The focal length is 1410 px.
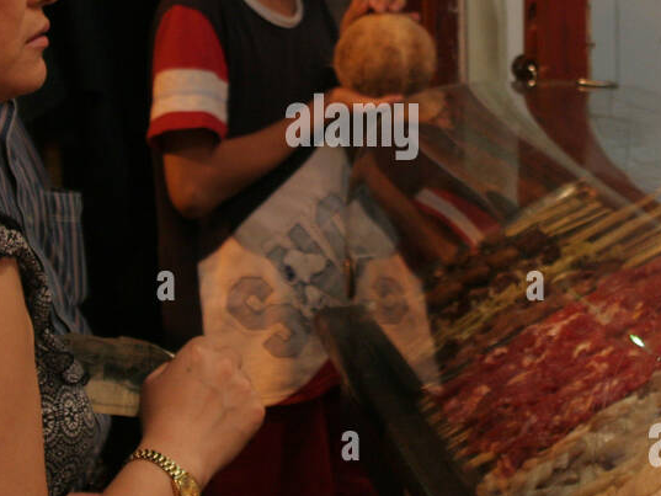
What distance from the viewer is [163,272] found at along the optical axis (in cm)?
266

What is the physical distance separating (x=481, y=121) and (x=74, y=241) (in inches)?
31.1

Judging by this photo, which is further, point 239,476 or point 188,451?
point 239,476

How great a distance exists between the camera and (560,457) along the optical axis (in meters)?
1.60

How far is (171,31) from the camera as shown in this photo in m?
2.41

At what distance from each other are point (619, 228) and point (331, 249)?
33.5 inches

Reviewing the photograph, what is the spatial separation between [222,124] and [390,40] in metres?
0.33

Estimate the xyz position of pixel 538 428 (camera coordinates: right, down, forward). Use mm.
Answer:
(248, 215, 1686)

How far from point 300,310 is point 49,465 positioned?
4.43ft

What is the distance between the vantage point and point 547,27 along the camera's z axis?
305 centimetres

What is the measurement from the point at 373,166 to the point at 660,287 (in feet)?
3.40

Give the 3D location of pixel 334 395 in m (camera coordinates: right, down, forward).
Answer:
(0.01, 0.28, 2.70)

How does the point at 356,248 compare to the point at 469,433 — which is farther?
the point at 356,248

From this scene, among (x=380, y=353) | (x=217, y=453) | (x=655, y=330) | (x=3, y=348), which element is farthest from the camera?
(x=380, y=353)

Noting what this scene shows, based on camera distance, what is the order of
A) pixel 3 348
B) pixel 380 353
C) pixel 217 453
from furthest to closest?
pixel 380 353, pixel 217 453, pixel 3 348

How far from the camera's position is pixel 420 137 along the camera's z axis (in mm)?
2585

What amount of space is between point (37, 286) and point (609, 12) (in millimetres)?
2532

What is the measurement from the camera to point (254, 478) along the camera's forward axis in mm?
2614

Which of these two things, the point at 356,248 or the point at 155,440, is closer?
the point at 155,440

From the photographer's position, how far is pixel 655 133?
87.9 inches

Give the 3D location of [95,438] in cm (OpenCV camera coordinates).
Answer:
(-22, 18, 133)

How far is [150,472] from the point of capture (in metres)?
1.23

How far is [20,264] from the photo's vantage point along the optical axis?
113 centimetres
